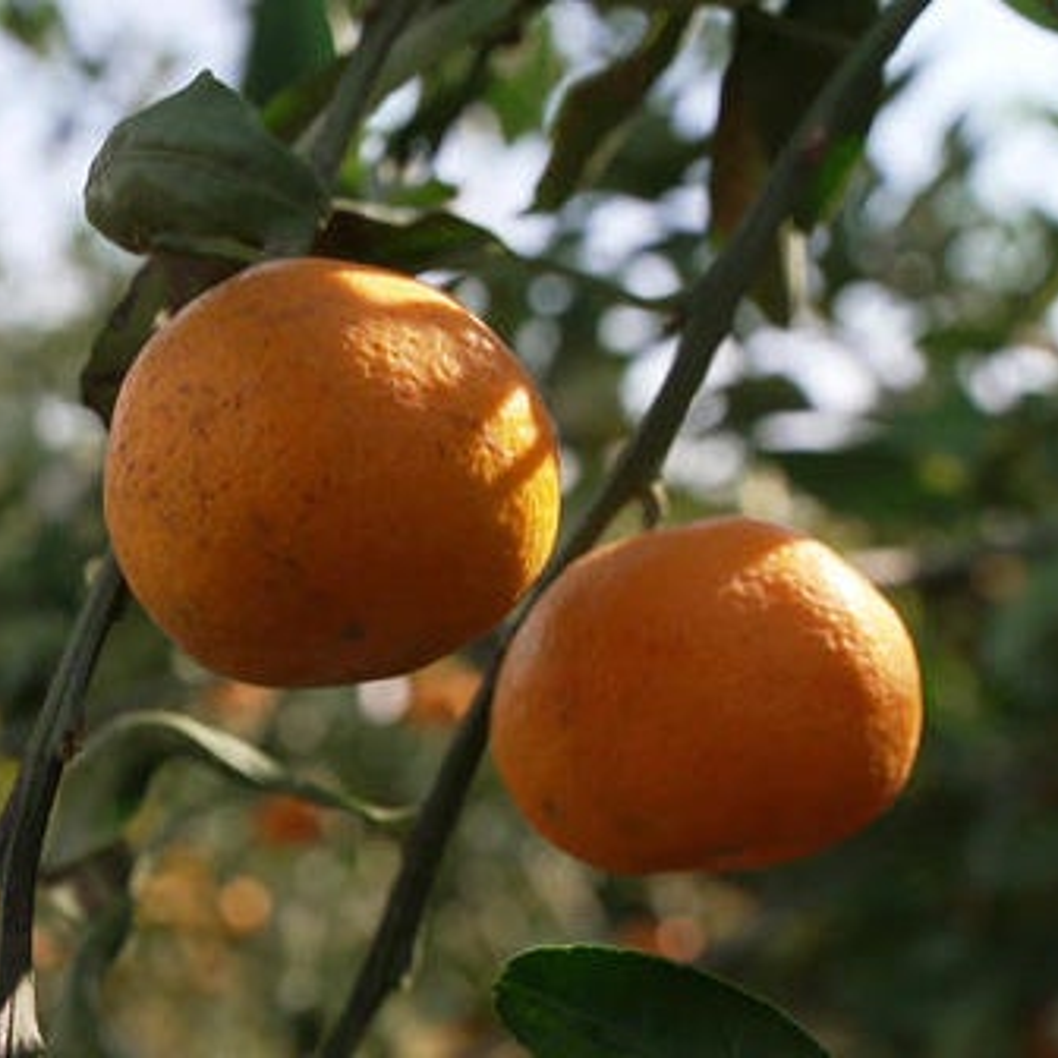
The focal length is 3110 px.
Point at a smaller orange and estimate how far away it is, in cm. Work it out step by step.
Position in the image: (706, 700)
Opposite edges: (492, 732), (917, 672)
Span in pixels = √((917 - 492)² + (732 - 672)²) = 429 px
Actual span ≈ 6.5 cm
Depth = focal length · actual span / span in pixels = 3110 · 6.5 / 429 = 47.1 cm
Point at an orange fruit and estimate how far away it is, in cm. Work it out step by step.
Position in the image: (329, 477)
Opposite edges: (105, 480), (558, 470)
Span in pixels = √((558 - 105)² + (480 - 470)²) = 453 px
Actual span ≈ 6.1 cm
Depth = focal length · actual span / span in pixels = 3110 · 6.1 / 453 = 41.9 cm
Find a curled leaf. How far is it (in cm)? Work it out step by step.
Position in the image: (203, 177)
Opposite edges: (92, 165), (329, 193)
Span in pixels = √((329 - 92)² + (193 - 165)²) = 239 px
Actual span ≈ 3.4 cm
Depth = focal length · actual span / span in pixels = 3110 · 3.4 / 239 = 44.2 cm
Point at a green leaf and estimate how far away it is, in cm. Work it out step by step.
Position in the image: (146, 754)
Opposite edges: (64, 785), (410, 813)
Span in pixels = √((410 - 64)² + (813 - 785)²) = 347 px
Actual span ≈ 6.0 cm
Depth = focal length · actual span / span in pixels = 3110 · 6.0 / 347 = 53.8 cm
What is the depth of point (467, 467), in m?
0.424
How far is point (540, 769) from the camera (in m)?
0.478
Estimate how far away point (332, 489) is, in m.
0.415
